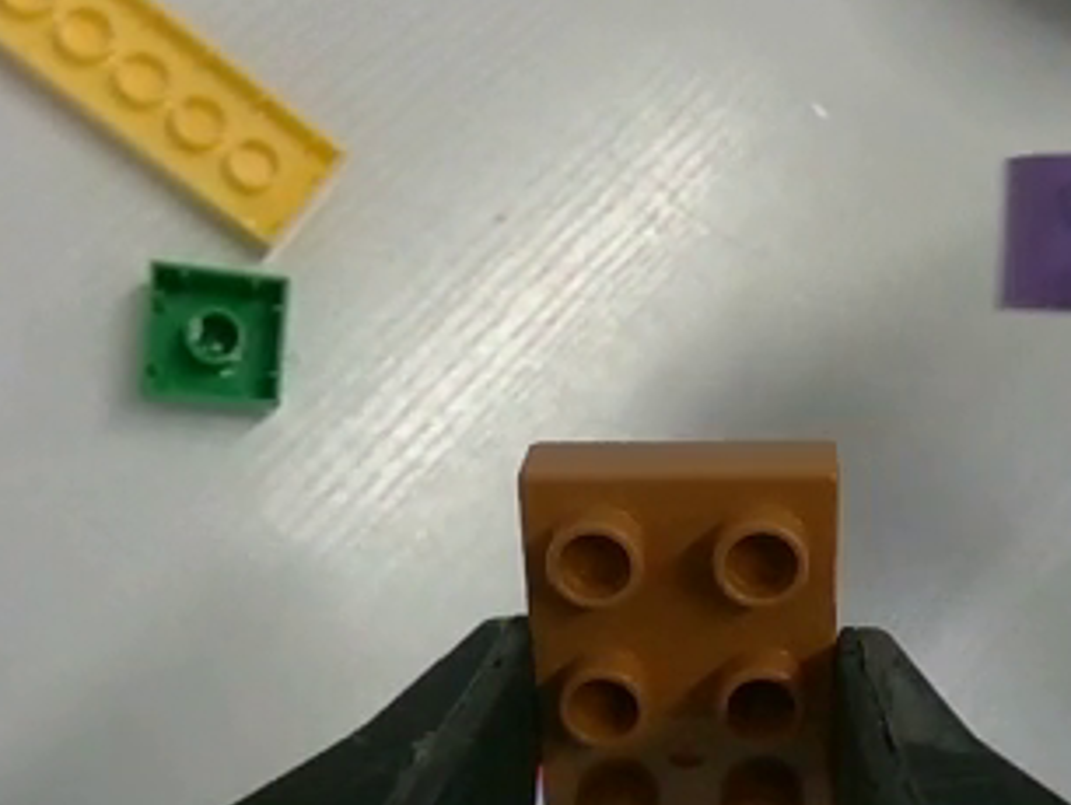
Prompt: Please check if the small green lego at (215, 327)'s width goes beyond 2.1 centimetres. Format: JSON
Response: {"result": true}

Prompt: Nearer to camera: the brown lego at (673, 558), or the small green lego at (215, 327)? Format: JSON
Response: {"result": "brown lego"}

Prompt: How long would a straight line from the brown lego at (673, 558) to the small green lego at (215, 327) be? Use cm. Format: JSON
Response: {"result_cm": 23.1}

